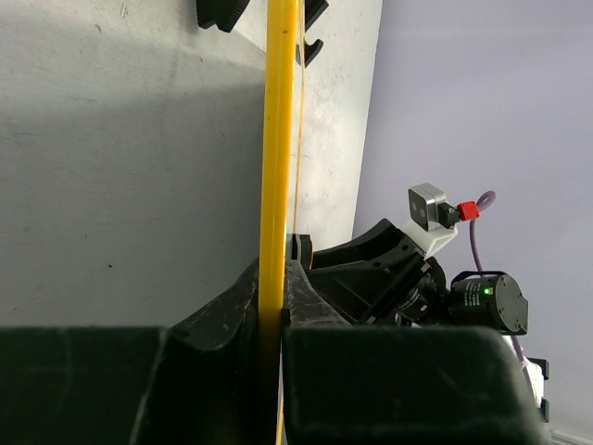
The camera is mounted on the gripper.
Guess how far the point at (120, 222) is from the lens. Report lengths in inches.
8.0 in

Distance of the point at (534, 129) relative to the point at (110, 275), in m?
0.804 m

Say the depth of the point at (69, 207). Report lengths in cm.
17.2 cm

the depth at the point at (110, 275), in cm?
20.1 cm

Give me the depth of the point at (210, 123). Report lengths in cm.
26.6 cm

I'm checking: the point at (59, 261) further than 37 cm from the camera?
no

